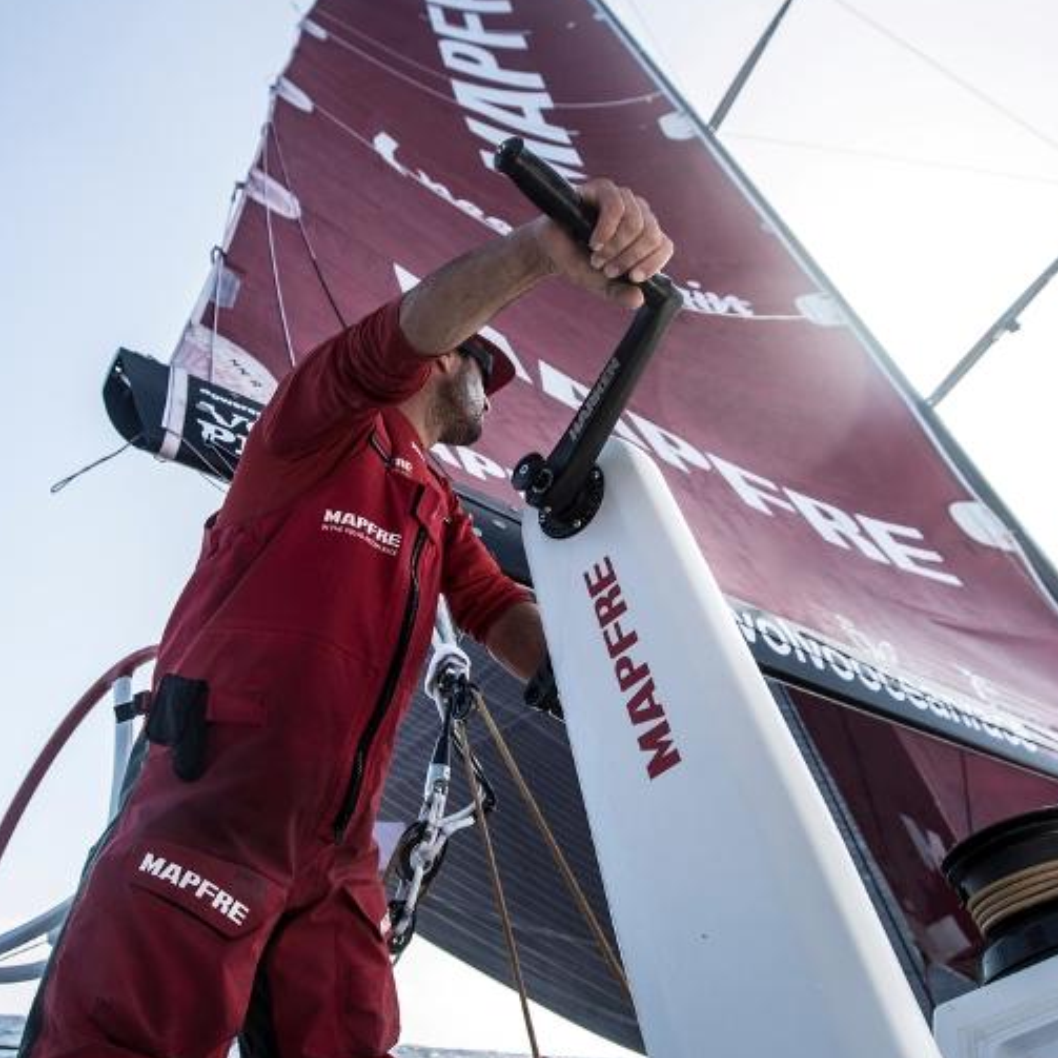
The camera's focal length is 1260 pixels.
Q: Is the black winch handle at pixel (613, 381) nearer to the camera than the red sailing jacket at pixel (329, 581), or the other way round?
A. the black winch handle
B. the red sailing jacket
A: A
